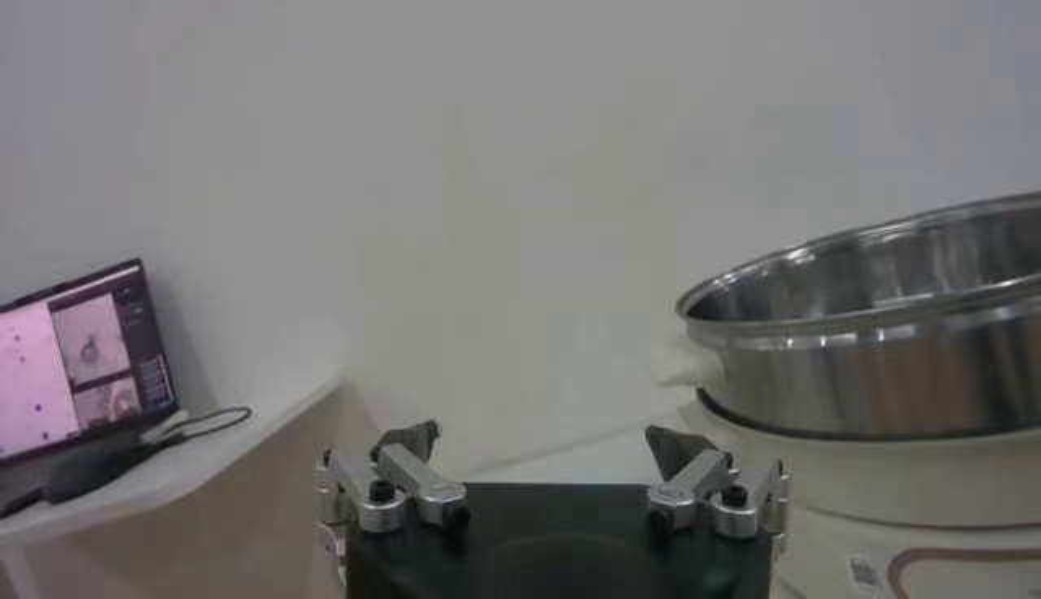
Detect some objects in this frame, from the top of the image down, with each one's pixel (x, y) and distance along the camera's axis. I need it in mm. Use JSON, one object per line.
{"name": "stainless steel steamer pot", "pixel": [923, 326], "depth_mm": 268}
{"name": "laptop", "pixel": [83, 363], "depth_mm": 821}
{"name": "white electric cooker", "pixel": [893, 367], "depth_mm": 279}

